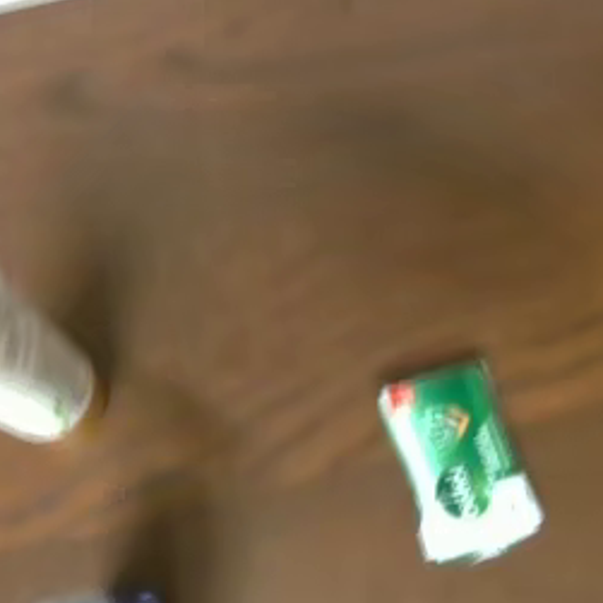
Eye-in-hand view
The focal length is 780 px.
I'm curious how long the green packet is. (in cm) Number only. 9
open gripper how much for the green packet in cm? Number only. 5
What distance separates the green packet from the camera in cm? Number only. 37
